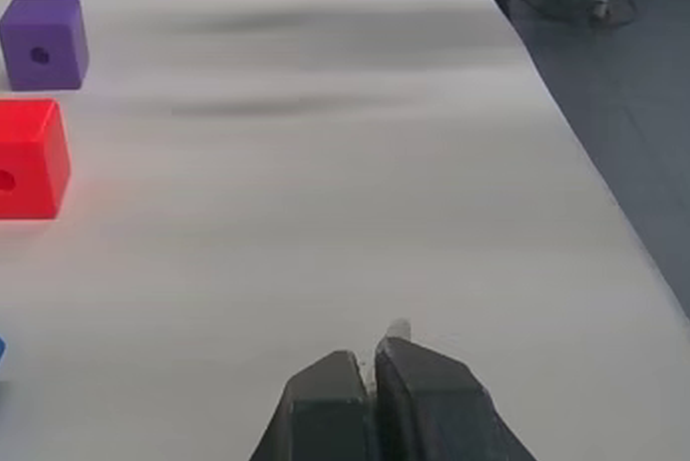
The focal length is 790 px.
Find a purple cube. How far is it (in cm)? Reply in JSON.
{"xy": [40, 30], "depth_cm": 30.6}
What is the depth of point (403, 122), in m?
0.303
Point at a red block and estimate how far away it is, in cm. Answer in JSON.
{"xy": [8, 152], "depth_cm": 23.7}
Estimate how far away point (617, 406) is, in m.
0.195
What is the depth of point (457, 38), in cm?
36.6
